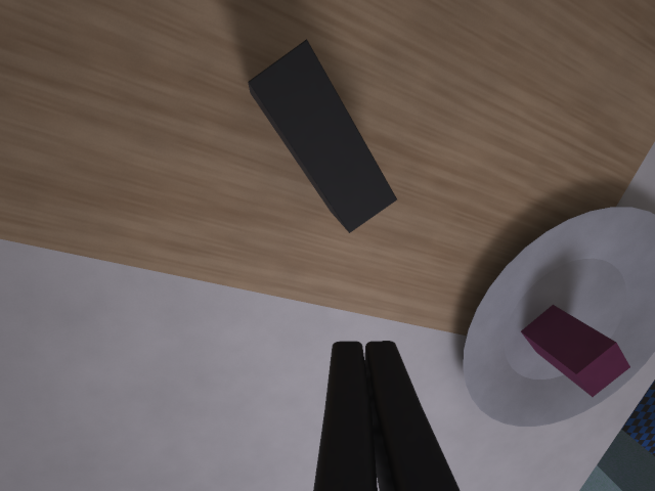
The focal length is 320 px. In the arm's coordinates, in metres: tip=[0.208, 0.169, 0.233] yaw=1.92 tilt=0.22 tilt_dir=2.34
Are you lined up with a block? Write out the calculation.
Block: pixel (321, 136)
Where the gripper would land: (301, 228)
Offset right in the picture ≈ 0.007 m
Offset up in the picture ≈ 0.062 m
Picture right, in the arm's axes = (cos(yaw), sin(yaw)) = (cos(1.92), sin(1.92)) = (-0.342, 0.940)
Picture up, in the arm's axes = (-sin(yaw), cos(yaw)) = (-0.940, -0.342)
Move = offset right × picture right + offset up × picture up = 0.007 × (-0.342, 0.940) + 0.062 × (-0.940, -0.342) = (-0.061, -0.015) m
Goal = tip + move = (0.208, 0.169) + (-0.061, -0.015) = (0.147, 0.154) m
Distance to move = √((-0.061)² + (-0.015)²) = 0.063 m
Lined up (within 0.02 m)? 0.063 ≥ 0.02, so no
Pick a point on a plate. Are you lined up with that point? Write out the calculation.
Plate: pixel (578, 281)
Where the gripper would land: (301, 228)
Offset right in the picture ≈ 0.250 m
Offset up in the picture ≈ -0.069 m
Picture right, in the arm's axes = (cos(yaw), sin(yaw)) = (cos(1.92), sin(1.92)) = (-0.342, 0.940)
Picture up, in the arm's axes = (-sin(yaw), cos(yaw)) = (-0.940, -0.342)
Move = offset right × picture right + offset up × picture up = 0.250 × (-0.342, 0.940) + (-0.069) × (-0.940, -0.342) = (-0.021, 0.259) m
Goal = tip + move = (0.208, 0.169) + (-0.021, 0.259) = (0.187, 0.428) m
Distance to move = √((-0.021)² + 0.259²) = 0.260 m
Lined up (within 0.02 m)? 0.260 ≥ 0.02, so no
